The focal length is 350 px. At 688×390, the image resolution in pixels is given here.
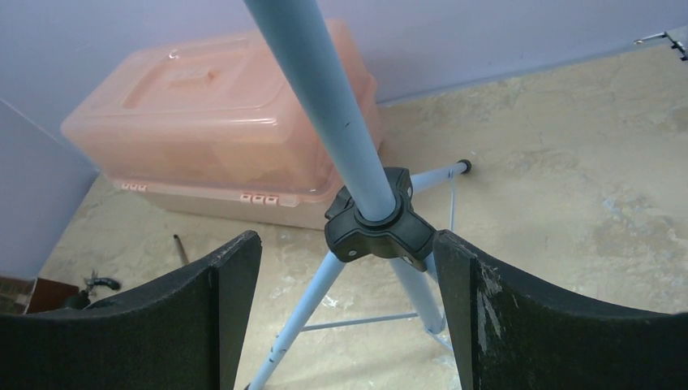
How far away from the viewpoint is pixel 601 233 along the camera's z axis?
381mm

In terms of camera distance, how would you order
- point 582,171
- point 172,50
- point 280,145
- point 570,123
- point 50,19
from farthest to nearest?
point 50,19 → point 172,50 → point 570,123 → point 582,171 → point 280,145

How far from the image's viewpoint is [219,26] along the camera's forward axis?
549 millimetres

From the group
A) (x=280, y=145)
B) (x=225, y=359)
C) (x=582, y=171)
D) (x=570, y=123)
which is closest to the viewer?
(x=225, y=359)

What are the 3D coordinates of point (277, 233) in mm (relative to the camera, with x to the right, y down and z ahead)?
(-110, 49, 532)

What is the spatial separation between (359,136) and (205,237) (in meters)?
0.50

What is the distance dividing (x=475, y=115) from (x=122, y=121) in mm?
491

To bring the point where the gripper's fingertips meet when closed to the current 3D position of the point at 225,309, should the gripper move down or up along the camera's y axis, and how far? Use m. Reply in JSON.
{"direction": "down", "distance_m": 0.018}

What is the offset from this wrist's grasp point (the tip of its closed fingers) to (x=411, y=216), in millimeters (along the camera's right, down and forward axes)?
(34, -7, 35)

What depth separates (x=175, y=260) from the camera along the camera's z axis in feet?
1.87

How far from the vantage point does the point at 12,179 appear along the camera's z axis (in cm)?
69.5

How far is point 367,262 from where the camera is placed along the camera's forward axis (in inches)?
17.94

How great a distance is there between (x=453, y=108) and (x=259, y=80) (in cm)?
31.8

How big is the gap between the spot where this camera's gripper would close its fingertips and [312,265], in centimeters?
34.2

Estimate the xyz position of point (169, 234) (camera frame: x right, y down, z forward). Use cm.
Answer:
(-31.4, 5.8, 61.0)

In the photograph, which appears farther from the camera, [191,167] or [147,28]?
[147,28]

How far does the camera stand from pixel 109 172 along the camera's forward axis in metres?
0.54

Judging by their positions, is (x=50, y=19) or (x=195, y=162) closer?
(x=195, y=162)

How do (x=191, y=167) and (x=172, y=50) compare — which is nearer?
(x=191, y=167)

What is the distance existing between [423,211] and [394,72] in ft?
0.86

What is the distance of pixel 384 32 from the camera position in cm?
54.1

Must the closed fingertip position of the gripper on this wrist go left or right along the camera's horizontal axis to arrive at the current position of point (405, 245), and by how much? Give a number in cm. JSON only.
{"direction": "right", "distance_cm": 3.0}

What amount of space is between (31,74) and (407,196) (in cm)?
80.6

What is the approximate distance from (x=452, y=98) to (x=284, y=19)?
51.4 centimetres

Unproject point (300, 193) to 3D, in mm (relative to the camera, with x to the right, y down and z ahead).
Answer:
(-57, -8, 402)

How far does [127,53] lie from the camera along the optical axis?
1.963 ft

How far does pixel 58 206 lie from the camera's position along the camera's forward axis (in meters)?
0.77
